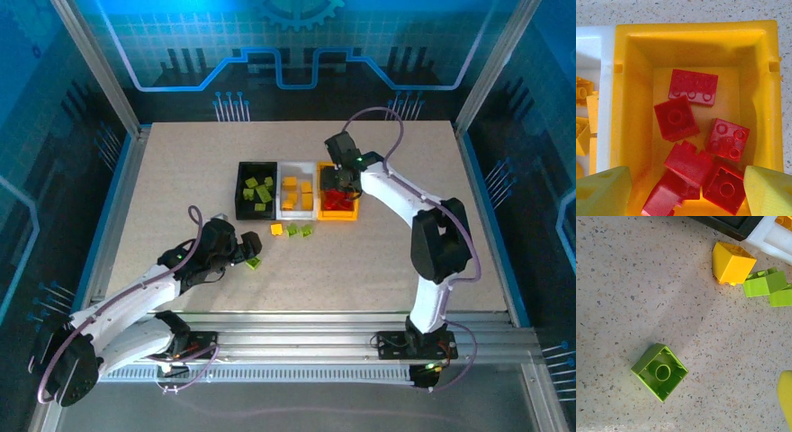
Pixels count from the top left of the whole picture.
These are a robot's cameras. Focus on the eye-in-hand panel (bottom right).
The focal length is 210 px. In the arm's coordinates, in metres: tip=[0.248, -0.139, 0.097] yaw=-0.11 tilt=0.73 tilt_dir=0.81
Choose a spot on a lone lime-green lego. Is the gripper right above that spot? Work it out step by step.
Lone lime-green lego: at (659, 371)
Where the gripper would land: (624, 354)
Offset right in the picture ≈ 0.025 m
Offset up in the picture ≈ -0.014 m
Picture right, in the arm's axes = (cos(yaw), sin(yaw)) = (cos(-0.11), sin(-0.11)) = (0.994, -0.110)
Picture up, in the arm's axes = (-sin(yaw), cos(yaw)) = (0.110, 0.994)
Move = offset right × picture right + offset up × picture up = 0.025 × (0.994, -0.110) + (-0.014) × (0.110, 0.994) = (0.023, -0.017) m
New position = tip + move = (0.248, -0.139) + (0.023, -0.017) = (0.271, -0.156) m
Distance to move = √(0.023² + (-0.017)²) = 0.029 m
Lined up (within 0.02 m)? 0.029 ≥ 0.02, so no
